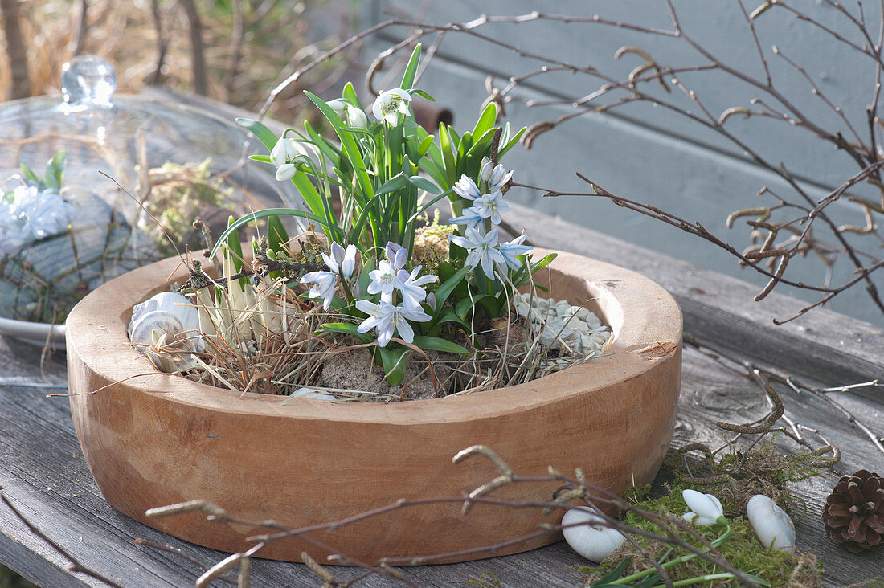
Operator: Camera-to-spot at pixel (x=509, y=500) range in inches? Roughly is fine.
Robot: 26
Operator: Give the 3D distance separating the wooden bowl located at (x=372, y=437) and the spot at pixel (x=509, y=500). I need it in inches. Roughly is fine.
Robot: 3
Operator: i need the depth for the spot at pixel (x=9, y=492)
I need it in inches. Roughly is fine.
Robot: 29
